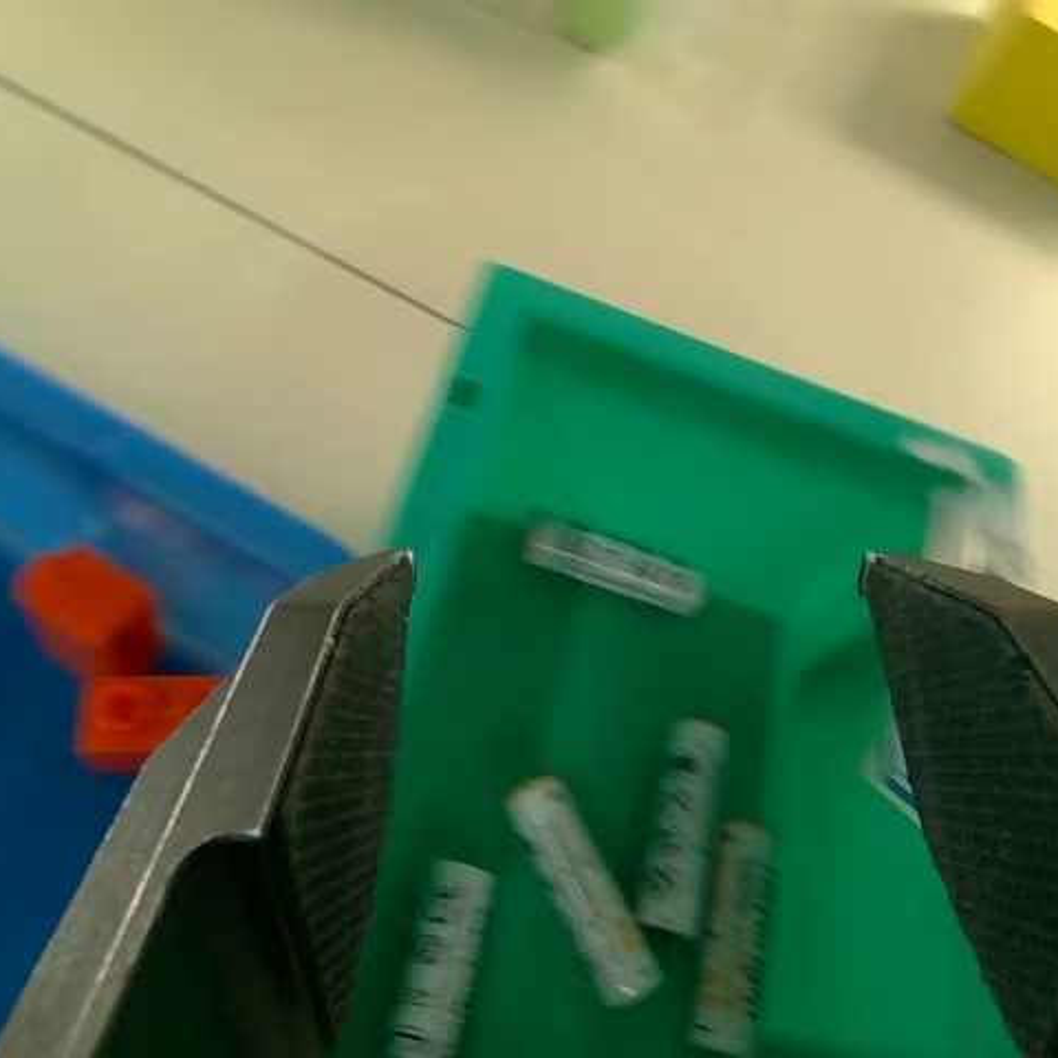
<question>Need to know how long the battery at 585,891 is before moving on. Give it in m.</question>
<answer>0.049 m end to end.</answer>
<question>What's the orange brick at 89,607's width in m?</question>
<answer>0.031 m wide.</answer>
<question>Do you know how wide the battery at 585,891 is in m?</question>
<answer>It's about 0.013 m across.</answer>
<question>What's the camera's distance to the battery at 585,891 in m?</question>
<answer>The depth is 0.184 m.</answer>
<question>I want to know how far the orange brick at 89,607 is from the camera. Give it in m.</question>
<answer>Roughly 0.167 m.</answer>
